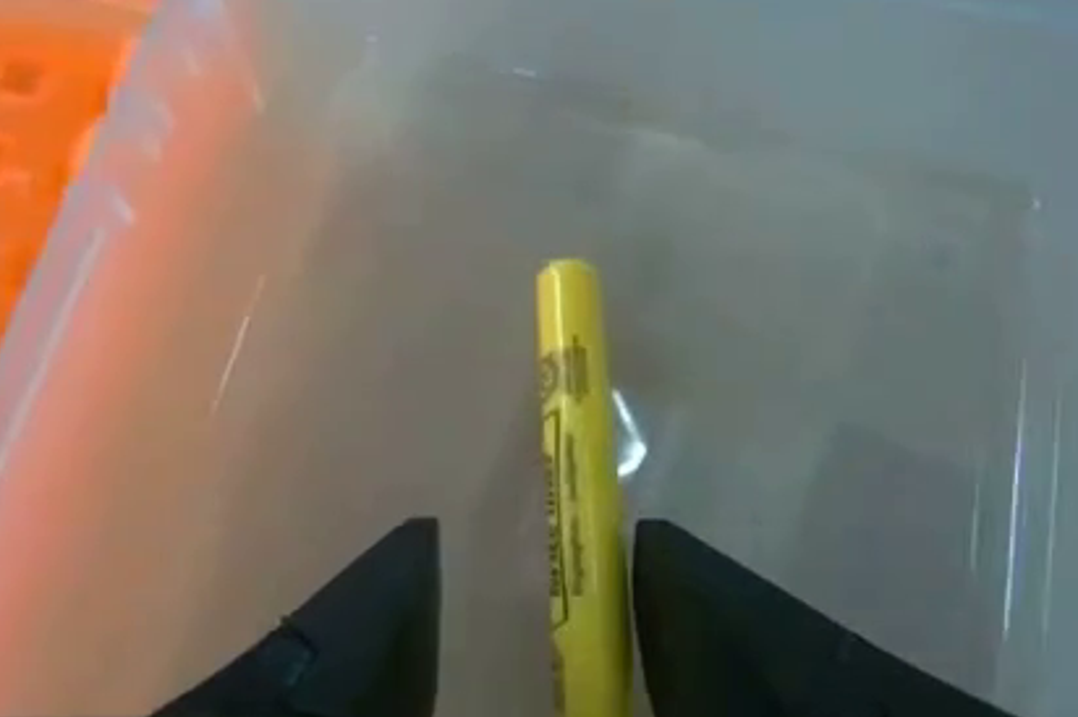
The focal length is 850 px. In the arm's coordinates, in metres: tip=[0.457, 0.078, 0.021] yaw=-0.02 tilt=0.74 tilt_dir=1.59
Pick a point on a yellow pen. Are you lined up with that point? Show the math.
Yellow pen: at (576, 506)
Going straight down, the gripper lands at: (550, 565)
Offset right in the picture ≈ 0.004 m
Offset up in the picture ≈ 0.007 m
Picture right, in the arm's axes = (cos(yaw), sin(yaw)) = (cos(-0.02), sin(-0.02)) = (1.000, -0.020)
Picture up, in the arm's axes = (-sin(yaw), cos(yaw)) = (0.020, 1.000)
Move = offset right * picture right + offset up * picture up = 0.004 * (1.000, -0.020) + 0.007 * (0.020, 1.000) = (0.004, 0.007) m
Target = tip + move = (0.457, 0.078) + (0.004, 0.007) = (0.461, 0.085) m
Distance to move = sqrt(0.004^2 + 0.007^2) = 0.008 m
Lined up (within 0.02 m)? 0.008 < 0.02, so yes
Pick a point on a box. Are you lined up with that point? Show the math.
Box: at (859, 252)
Going straight down, the gripper lands at: (550, 565)
Offset right in the picture ≈ 0.053 m
Offset up in the picture ≈ 0.053 m
Picture right, in the arm's axes = (cos(yaw), sin(yaw)) = (cos(-0.02), sin(-0.02)) = (1.000, -0.020)
Picture up, in the arm's axes = (-sin(yaw), cos(yaw)) = (0.020, 1.000)
Move = offset right * picture right + offset up * picture up = 0.053 * (1.000, -0.020) + 0.053 * (0.020, 1.000) = (0.054, 0.052) m
Target = tip + move = (0.457, 0.078) + (0.054, 0.052) = (0.511, 0.130) m
Distance to move = sqrt(0.054^2 + 0.052^2) = 0.075 m
Lined up (within 0.02 m)? 0.075 >= 0.02, so no
